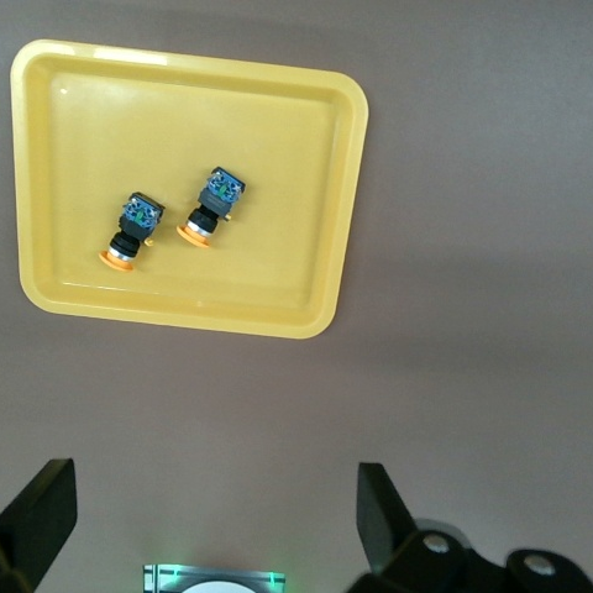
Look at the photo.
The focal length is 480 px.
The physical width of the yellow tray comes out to 33.1 centimetres.
